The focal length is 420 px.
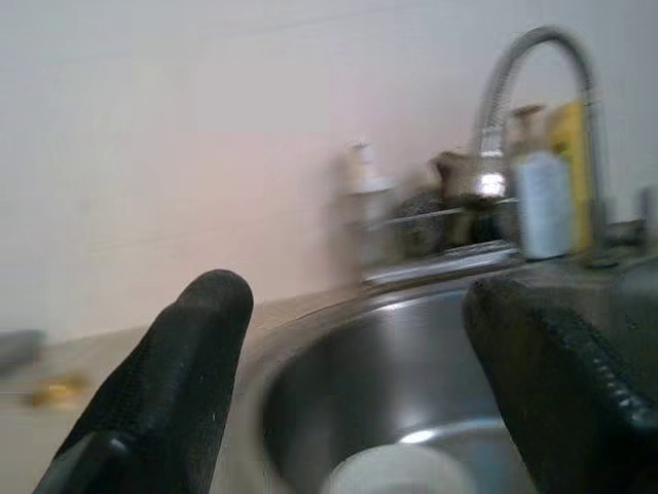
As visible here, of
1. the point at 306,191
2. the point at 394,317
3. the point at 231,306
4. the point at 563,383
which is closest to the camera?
the point at 563,383

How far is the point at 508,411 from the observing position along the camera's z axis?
0.082 meters

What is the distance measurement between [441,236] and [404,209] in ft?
0.181

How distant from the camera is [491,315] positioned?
0.290ft

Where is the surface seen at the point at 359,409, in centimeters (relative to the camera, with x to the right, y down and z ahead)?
(2.8, 16.3, 41.8)

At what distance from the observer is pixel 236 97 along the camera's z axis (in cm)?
53.8

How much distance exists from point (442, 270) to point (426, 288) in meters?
0.033

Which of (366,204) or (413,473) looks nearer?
(413,473)

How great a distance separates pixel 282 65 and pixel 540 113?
33.0 centimetres

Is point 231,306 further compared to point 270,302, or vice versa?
point 270,302

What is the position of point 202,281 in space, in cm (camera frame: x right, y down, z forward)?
(-2.9, 0.8, 9.5)

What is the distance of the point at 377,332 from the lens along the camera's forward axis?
456 mm

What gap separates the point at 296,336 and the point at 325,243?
0.170 metres

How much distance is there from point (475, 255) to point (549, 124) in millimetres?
203

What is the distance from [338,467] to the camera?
37.5cm

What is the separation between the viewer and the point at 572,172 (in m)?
0.506

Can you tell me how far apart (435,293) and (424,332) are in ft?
0.153

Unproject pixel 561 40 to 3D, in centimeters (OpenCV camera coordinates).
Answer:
(22.3, -19.9, 40.1)

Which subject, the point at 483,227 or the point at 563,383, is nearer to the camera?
the point at 563,383

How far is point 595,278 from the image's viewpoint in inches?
16.76

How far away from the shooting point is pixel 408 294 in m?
0.481

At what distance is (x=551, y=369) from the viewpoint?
0.067 meters

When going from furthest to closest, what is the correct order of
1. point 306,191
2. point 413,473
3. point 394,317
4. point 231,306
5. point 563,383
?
point 306,191 > point 394,317 > point 413,473 > point 231,306 > point 563,383
